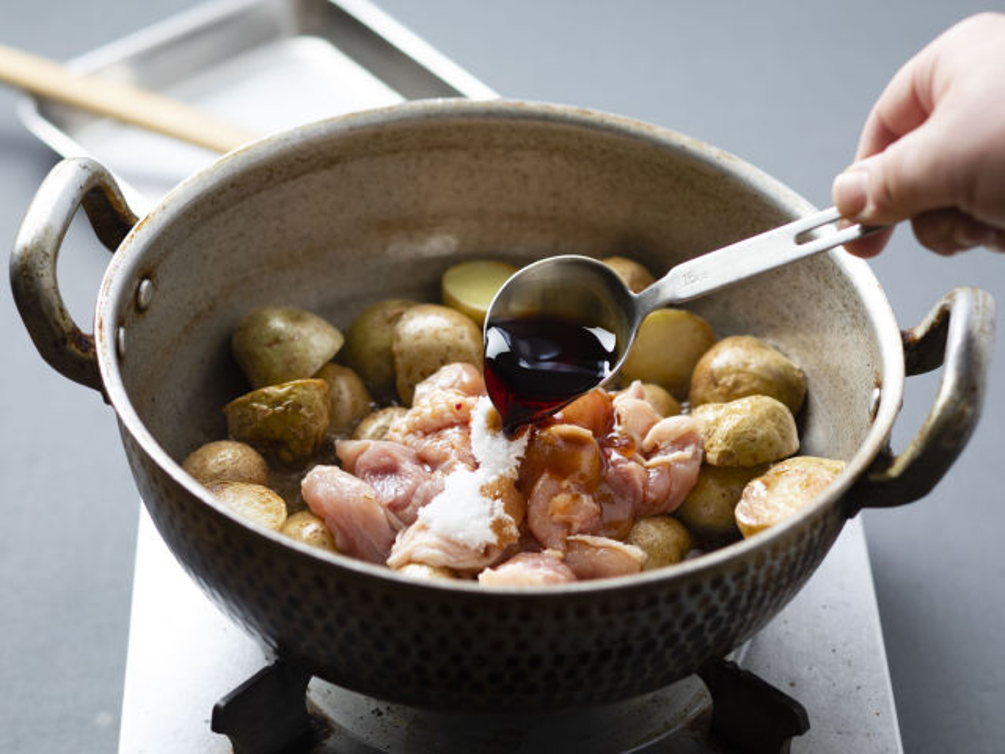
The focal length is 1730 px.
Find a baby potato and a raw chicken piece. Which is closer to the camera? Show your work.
Baby potato: pixel (746, 374), depth ≈ 60.0 cm
Raw chicken piece: pixel (453, 545), depth ≈ 53.6 cm
Compare the depths: 53.6 < 60.0
Closer to the camera: raw chicken piece
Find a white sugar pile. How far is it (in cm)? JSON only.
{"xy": [468, 486], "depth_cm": 55.1}
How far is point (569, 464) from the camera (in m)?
0.559
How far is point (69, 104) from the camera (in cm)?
80.4
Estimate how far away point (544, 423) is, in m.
0.568
